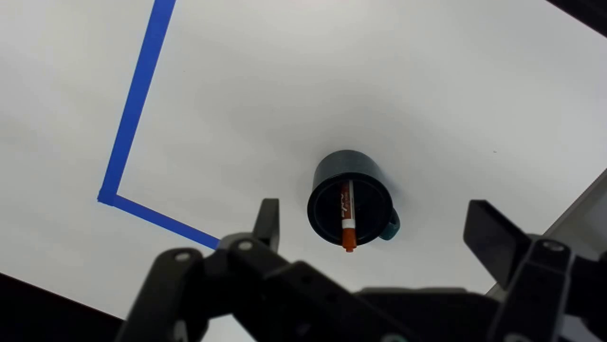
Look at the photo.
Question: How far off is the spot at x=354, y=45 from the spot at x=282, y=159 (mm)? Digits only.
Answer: 178

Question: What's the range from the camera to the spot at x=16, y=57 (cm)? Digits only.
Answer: 46.2

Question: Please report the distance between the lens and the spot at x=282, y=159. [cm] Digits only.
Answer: 49.4

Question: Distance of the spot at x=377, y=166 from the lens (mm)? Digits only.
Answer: 483

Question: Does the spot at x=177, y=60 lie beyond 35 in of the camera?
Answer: no

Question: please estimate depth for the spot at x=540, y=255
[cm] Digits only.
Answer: 10.9

